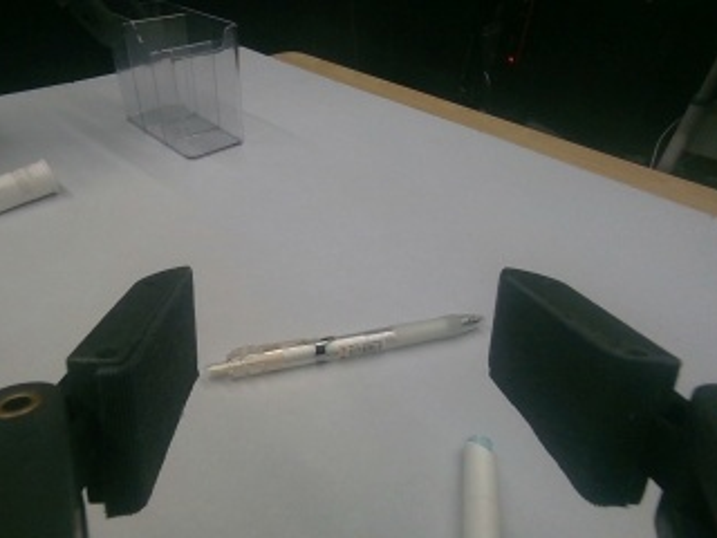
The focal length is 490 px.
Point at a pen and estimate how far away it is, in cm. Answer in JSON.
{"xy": [254, 359], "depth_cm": 24.1}
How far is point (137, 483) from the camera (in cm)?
6.8
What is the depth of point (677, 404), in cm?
6.7
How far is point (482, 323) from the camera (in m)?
0.270
